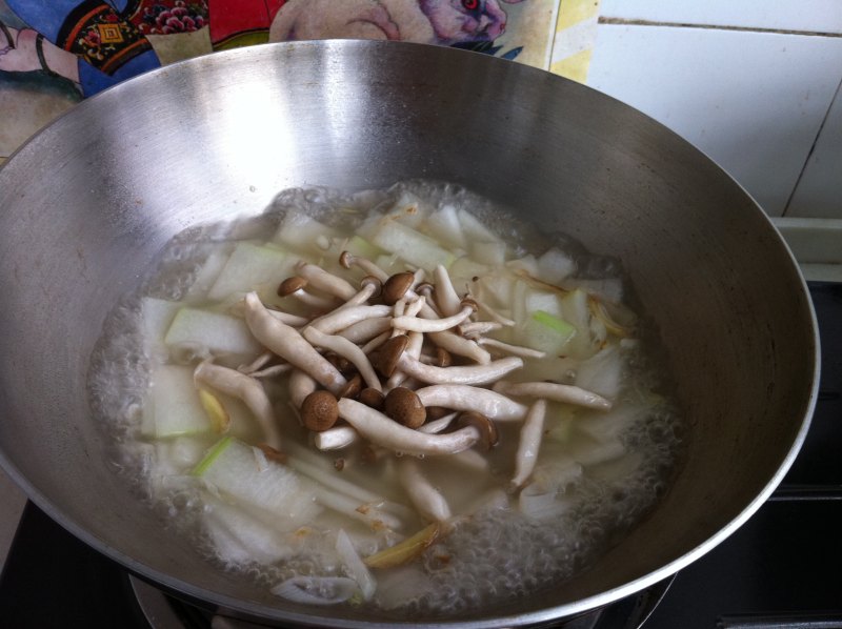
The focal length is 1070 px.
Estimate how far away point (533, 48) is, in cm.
52.0
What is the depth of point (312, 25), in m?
0.504
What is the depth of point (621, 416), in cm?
45.3
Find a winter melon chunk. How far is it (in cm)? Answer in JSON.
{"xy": [258, 483], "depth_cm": 42.0}
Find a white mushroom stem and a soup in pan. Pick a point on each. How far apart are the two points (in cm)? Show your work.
White mushroom stem: pixel (402, 433), depth ≈ 42.1 cm
Soup in pan: pixel (388, 401), depth ≈ 42.1 cm
Gap across the image ≈ 1.4 cm
Depth gap = 42.1 − 42.1 = 0.0 cm
Straight-line distance = √(gap across the image² + depth gap²) = √(1.4² + 0.0²) = 1.4 cm
